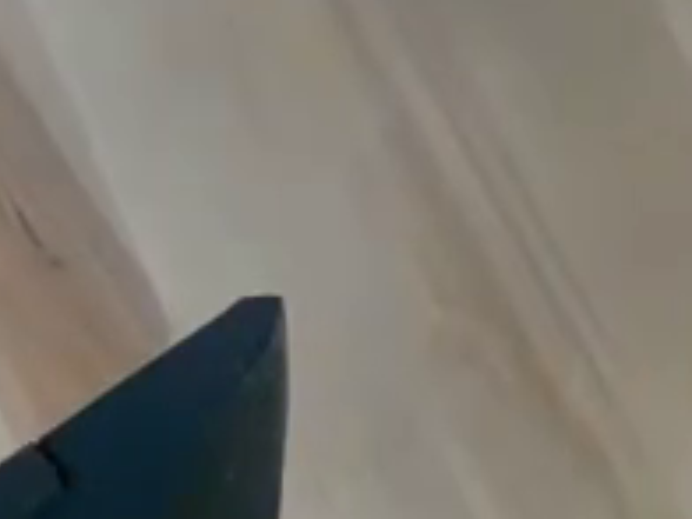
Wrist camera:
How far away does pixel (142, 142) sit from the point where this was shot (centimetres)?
Approximately 27.1cm.

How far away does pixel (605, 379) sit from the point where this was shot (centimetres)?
Approximately 25.9cm.

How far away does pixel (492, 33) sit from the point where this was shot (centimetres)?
Approximately 26.5cm.

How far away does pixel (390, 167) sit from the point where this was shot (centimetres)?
Approximately 26.5cm.

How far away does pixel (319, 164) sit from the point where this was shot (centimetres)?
Approximately 26.7cm.

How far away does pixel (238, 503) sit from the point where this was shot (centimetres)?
Approximately 8.9cm.

